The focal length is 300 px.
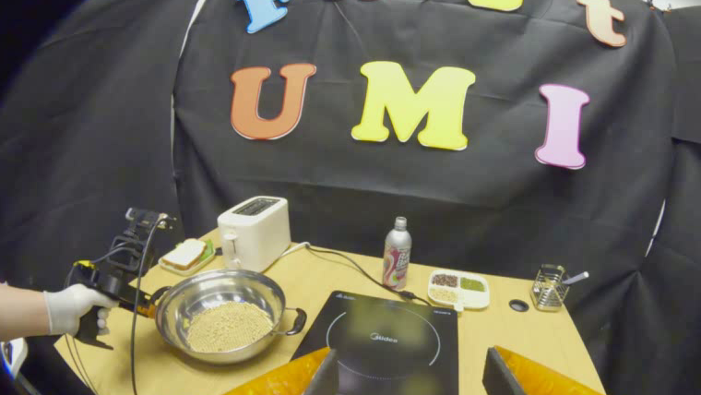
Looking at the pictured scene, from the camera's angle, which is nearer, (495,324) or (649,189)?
(495,324)

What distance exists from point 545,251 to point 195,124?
1.38 m

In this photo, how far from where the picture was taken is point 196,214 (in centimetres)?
115.2

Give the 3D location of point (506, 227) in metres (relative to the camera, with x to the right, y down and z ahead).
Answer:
(0.465, 0.092, 0.796)

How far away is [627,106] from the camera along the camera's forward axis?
586 millimetres

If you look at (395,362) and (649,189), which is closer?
(395,362)

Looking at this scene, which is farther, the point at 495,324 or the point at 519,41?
the point at 519,41

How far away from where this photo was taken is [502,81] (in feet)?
2.46

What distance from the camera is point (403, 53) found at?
0.83 meters

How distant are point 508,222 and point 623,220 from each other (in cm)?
41.7

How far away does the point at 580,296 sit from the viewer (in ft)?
2.40

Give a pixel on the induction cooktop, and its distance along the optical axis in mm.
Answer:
[392, 363], 390 mm

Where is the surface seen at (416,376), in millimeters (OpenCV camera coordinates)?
(88, 299, 358)

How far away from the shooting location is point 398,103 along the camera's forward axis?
864 mm

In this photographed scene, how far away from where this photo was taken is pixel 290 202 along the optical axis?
102.0 centimetres

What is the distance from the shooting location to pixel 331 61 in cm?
90.1

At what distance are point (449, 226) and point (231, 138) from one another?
84.3cm

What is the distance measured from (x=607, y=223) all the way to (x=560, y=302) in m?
0.39
